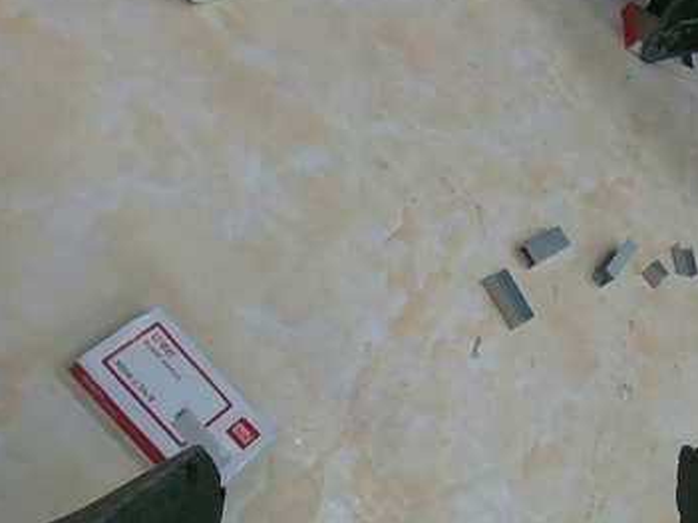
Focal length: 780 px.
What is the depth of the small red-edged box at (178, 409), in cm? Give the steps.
Actual size ≈ 6.7 cm
Endpoints: (111, 336), (236, 472)
Size in the image = √((236 − 111)² + (472 − 336)²) = 185 px
Distance = focal length × actual size / size in the image = 780 × 6.7 / 185 = 28.2 cm
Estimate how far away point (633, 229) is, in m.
0.473
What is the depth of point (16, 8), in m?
0.318
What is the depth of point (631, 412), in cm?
42.1
